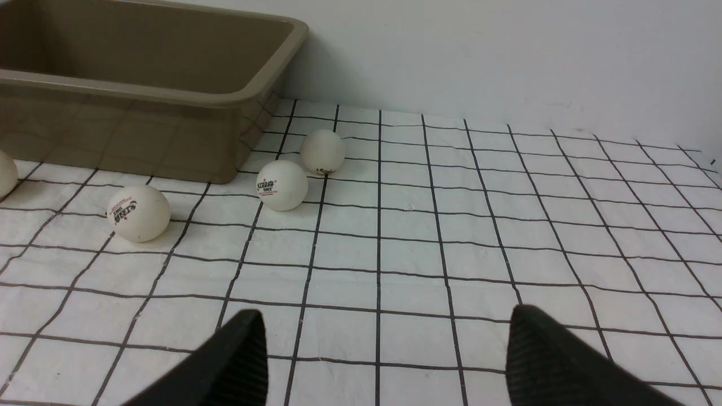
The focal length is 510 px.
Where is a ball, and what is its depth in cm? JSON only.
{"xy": [139, 206], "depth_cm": 34.0}
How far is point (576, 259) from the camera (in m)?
0.391
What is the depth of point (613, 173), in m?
0.508
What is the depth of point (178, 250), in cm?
35.8
